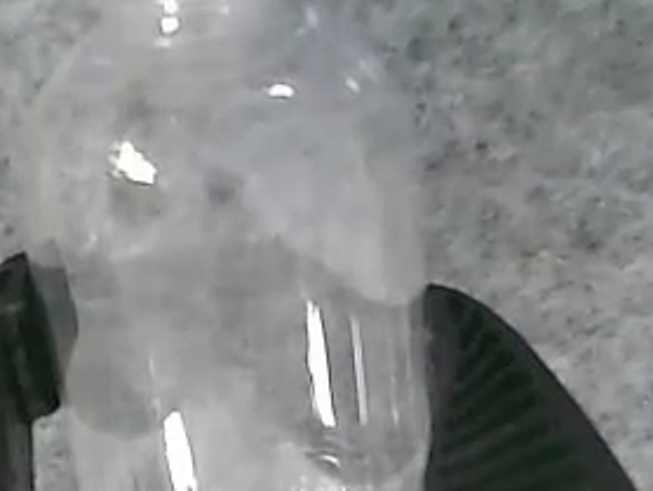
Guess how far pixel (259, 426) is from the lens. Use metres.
0.14 m.

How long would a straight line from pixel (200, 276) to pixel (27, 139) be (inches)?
1 in.

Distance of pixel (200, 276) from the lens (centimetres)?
13 cm.

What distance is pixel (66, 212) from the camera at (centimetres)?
13 cm.

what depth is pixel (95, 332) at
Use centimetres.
13 cm.

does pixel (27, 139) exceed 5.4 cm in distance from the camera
Yes.

